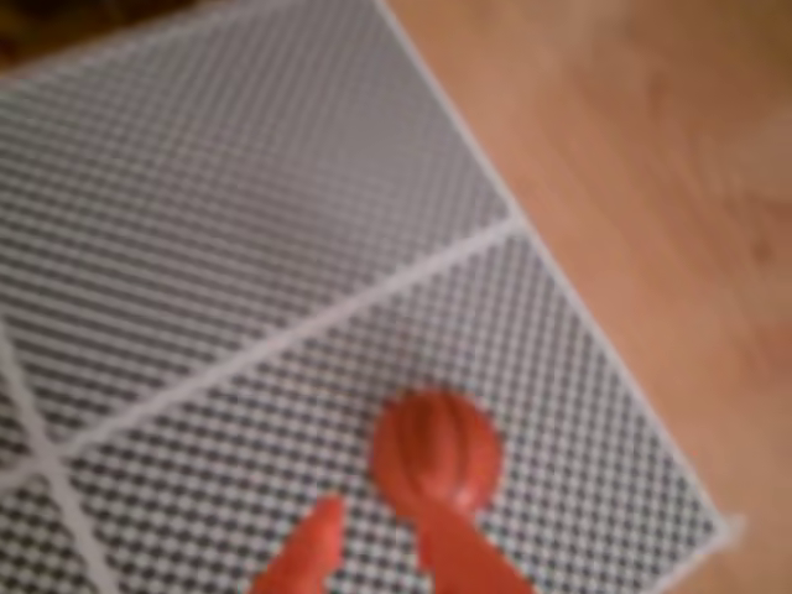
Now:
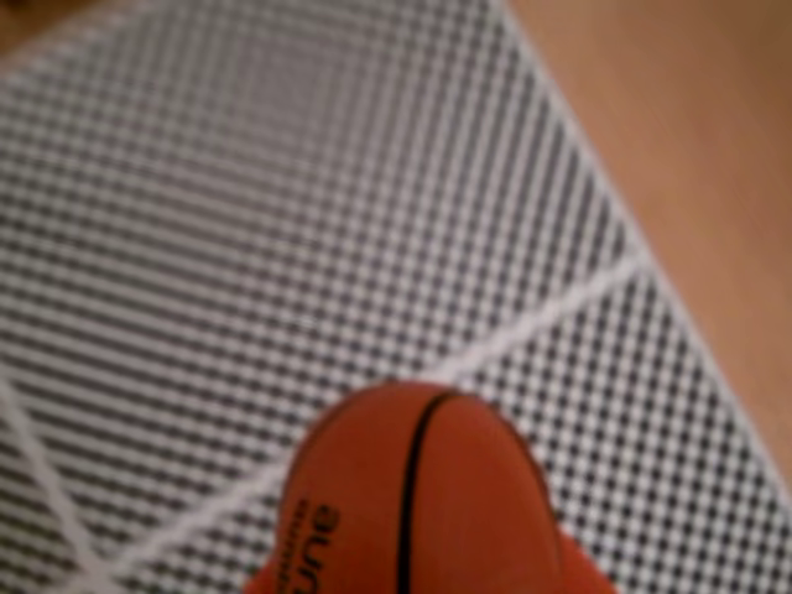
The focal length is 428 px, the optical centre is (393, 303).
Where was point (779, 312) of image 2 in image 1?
[627, 257]
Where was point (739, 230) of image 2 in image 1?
[590, 198]
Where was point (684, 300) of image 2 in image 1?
[553, 249]
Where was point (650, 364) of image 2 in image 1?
[530, 296]
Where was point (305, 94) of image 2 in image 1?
[255, 101]
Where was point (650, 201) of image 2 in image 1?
[521, 178]
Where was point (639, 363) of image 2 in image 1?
[522, 295]
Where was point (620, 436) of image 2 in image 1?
[513, 352]
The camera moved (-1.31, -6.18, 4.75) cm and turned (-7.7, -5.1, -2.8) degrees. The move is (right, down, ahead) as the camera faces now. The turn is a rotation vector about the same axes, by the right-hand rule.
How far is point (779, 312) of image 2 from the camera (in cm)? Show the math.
In image 1: (627, 257)
Lens distortion: small
Without the rotation = (627, 257) rotated by (7.7, 5.1, 2.8) degrees = (689, 207)
Parallax in y = 207 - 312 = -105 px
Pixels from centre = 207 - 303 = -96 px
Depth = (focal length × move down - pixels from centre × move ahead) / parallax = (428 × (-6.18) - (-96) × 4.75) / (-105) = (-2645.04 - (-456)) / (-105) = -2189.04 / (-105) = 20.8 cm
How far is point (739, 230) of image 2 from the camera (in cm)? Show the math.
In image 1: (590, 198)
Lens distortion: small
Without the rotation = (590, 198) rotated by (7.7, 5.1, 2.8) degrees = (655, 140)
Parallax in y = 140 - 230 = -90 px
Pixels from centre = 140 - 303 = -163 px
Depth = (focal length × move down - pixels from centre × move ahead) / parallax = (428 × (-6.18) - (-163) × 4.75) / (-90) = (-2645.04 - (-774.25)) / (-90) = -1870.79 / (-90) = 20.8 cm
